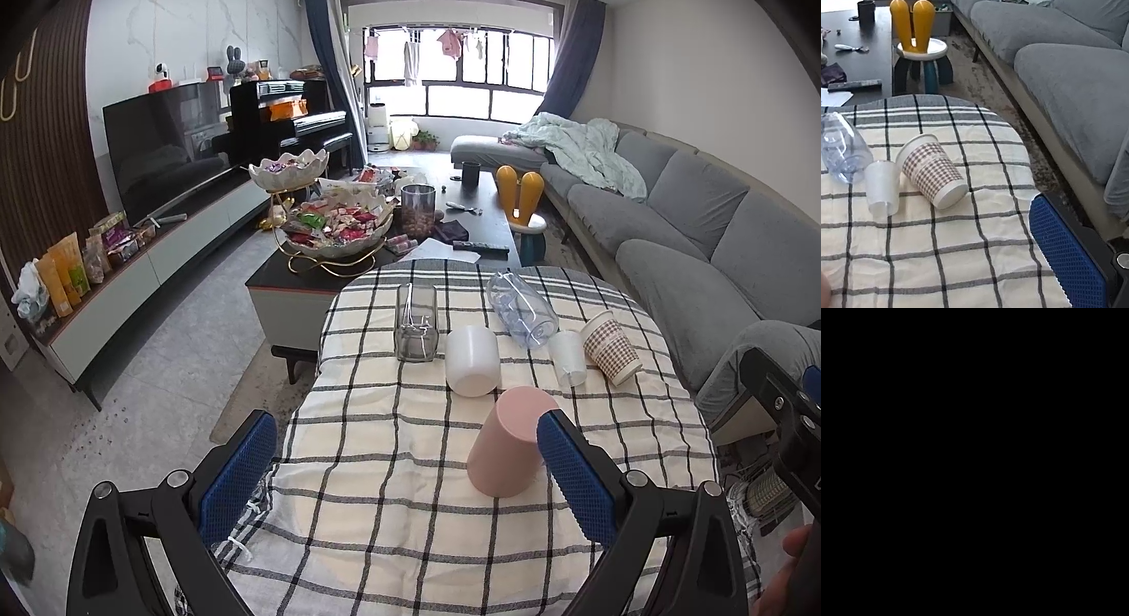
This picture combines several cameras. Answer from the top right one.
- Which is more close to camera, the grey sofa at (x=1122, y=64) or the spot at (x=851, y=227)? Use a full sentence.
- Of the spot at (x=851, y=227) and the grey sofa at (x=1122, y=64), the one nearer the lens is the spot at (x=851, y=227).
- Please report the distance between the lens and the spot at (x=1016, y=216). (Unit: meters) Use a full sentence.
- In this image, the depth of the spot at (x=1016, y=216) is roughly 0.423 meters.
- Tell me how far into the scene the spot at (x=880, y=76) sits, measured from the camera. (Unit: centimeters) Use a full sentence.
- The distance between the lens and the spot at (x=880, y=76) is 88.5 centimeters.
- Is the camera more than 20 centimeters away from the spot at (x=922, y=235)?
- Yes
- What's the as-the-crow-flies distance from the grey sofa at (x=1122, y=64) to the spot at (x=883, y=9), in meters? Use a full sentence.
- Taking depth into account, the grey sofa at (x=1122, y=64) and the spot at (x=883, y=9) are 1.269 meters apart.
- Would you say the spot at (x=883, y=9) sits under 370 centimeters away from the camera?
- Yes
